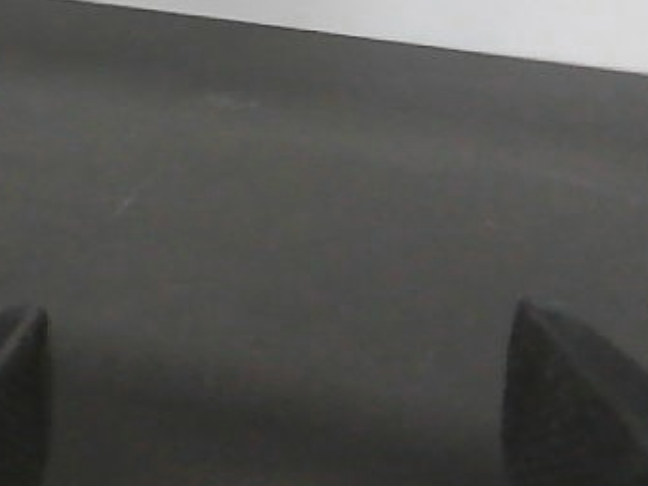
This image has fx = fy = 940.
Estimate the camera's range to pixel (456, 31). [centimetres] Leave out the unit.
71.6

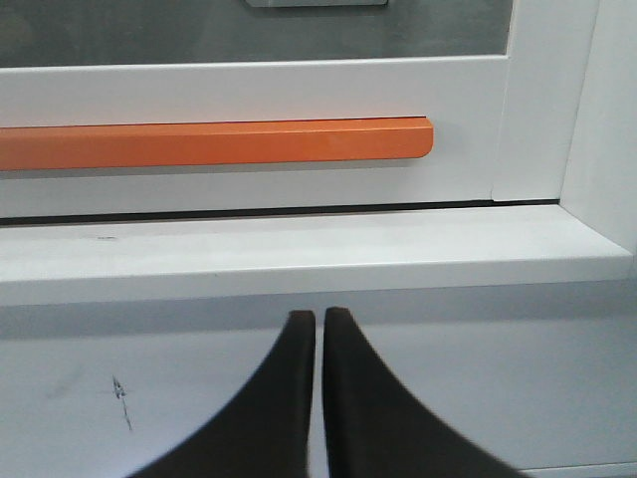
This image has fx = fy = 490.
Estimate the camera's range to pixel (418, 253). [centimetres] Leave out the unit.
32.7

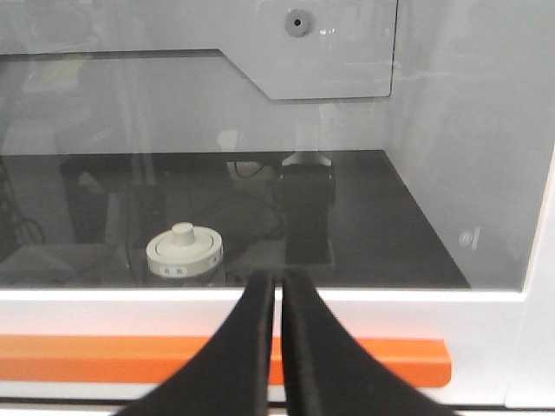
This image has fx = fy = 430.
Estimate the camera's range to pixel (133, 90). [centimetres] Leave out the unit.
90.8

